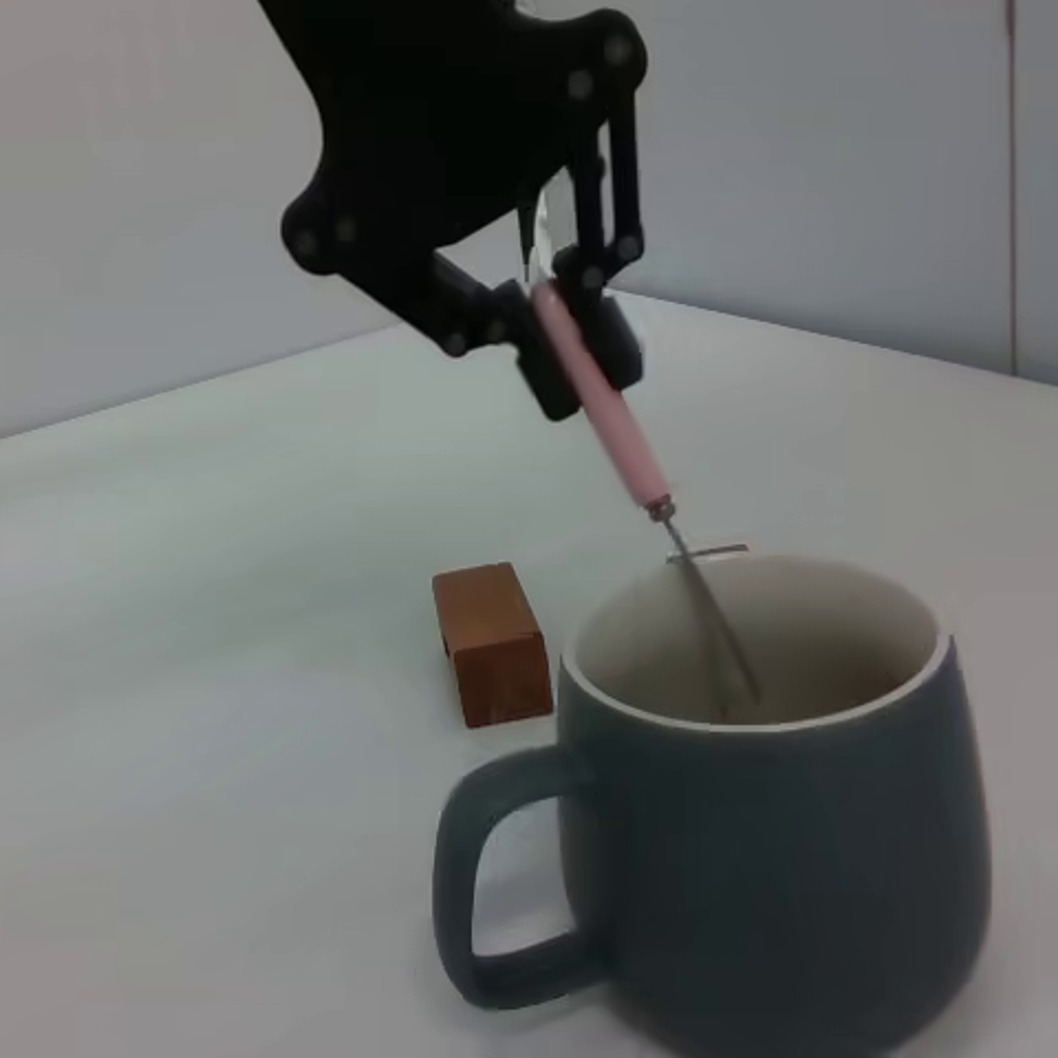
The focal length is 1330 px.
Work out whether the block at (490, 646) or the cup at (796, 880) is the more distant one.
the block
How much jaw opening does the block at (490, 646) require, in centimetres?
3.0 centimetres
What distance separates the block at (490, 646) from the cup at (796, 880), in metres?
0.162 metres
